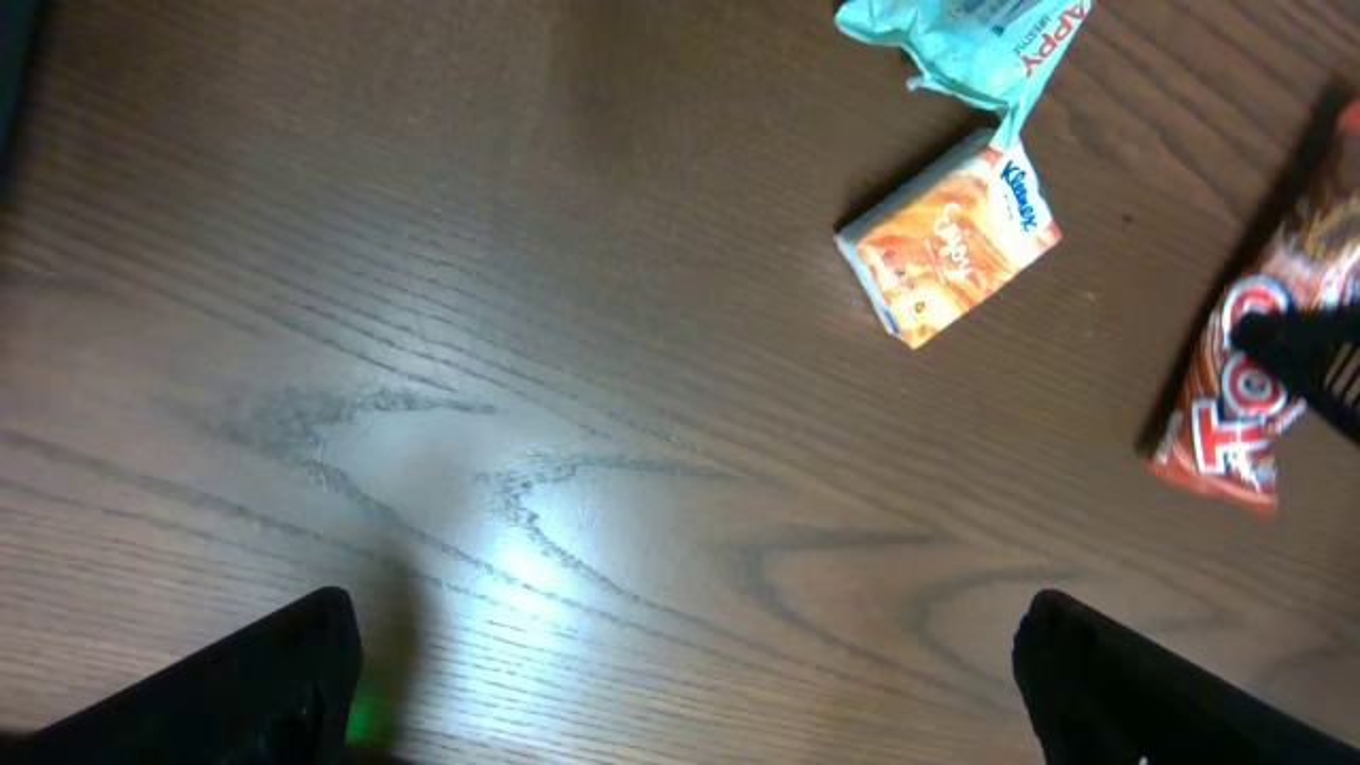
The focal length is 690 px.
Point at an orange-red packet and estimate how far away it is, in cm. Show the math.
Pixel: (946, 241)
Endpoints: (870, 296), (1035, 176)
Span in the image = √((1035 - 870)² + (296 - 176)²) = 204 px
Actual span ≈ 7.5 cm
Distance from the camera = focal length × actual span / span in the image = 690 × 7.5 / 204 = 25.4 cm
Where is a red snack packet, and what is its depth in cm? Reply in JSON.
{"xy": [1235, 413], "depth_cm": 31.1}
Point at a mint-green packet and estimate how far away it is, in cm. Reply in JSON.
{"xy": [984, 45], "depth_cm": 23.0}
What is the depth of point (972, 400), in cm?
31.3
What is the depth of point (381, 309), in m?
0.261
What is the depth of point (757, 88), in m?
0.258
